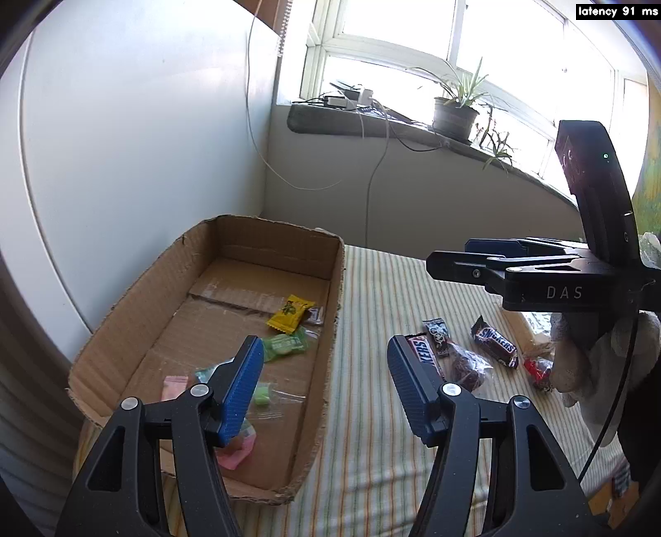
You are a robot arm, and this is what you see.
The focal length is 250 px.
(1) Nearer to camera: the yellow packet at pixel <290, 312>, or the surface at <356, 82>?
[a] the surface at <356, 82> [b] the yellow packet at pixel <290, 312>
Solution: [b] the yellow packet at pixel <290, 312>
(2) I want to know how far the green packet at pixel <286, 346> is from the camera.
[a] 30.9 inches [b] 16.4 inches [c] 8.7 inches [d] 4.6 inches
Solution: [c] 8.7 inches
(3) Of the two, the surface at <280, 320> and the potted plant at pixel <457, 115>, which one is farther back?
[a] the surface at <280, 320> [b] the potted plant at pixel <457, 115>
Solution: [b] the potted plant at pixel <457, 115>
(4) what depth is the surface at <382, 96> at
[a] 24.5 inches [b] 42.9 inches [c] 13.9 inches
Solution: [b] 42.9 inches
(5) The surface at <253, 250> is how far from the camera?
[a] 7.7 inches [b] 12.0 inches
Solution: [b] 12.0 inches
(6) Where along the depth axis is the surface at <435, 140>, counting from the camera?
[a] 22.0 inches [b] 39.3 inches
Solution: [a] 22.0 inches
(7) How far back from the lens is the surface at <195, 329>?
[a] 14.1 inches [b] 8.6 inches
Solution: [b] 8.6 inches
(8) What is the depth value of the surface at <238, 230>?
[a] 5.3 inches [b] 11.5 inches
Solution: [b] 11.5 inches
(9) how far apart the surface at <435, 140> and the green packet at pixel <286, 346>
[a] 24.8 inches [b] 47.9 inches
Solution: [a] 24.8 inches
